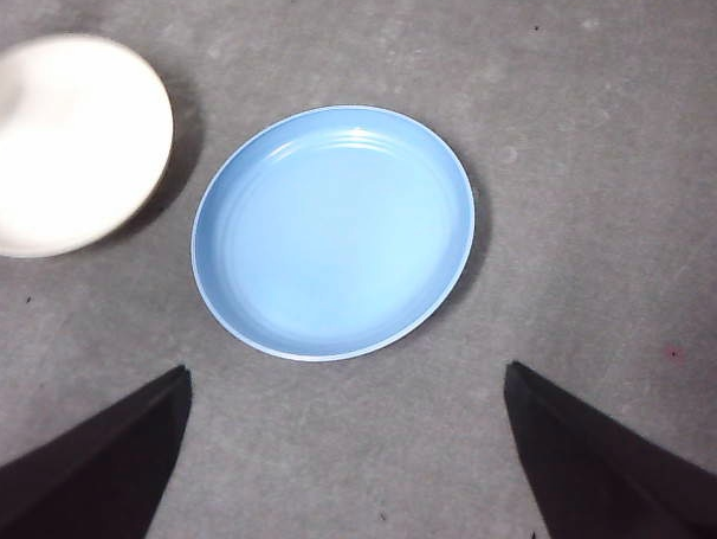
> to reach the white plate @ [69, 124] the gripper should move how much each direction in its frame
Expressed in the hand's own frame, the displacement to the white plate @ [69, 124] is 238 millimetres to the left, 8 millimetres up and 363 millimetres forward.
> What lateral offset do the fingertips have to make up to be aligned with the blue plate @ [334, 225]?
The left/right gap between the gripper fingers and the blue plate @ [334, 225] measures 10 millimetres to the left.
> how much further does the gripper need to advance to be level with the blue plate @ [334, 225]
Measured along the approach axis, the fingertips are short of the blue plate @ [334, 225] by 267 millimetres.
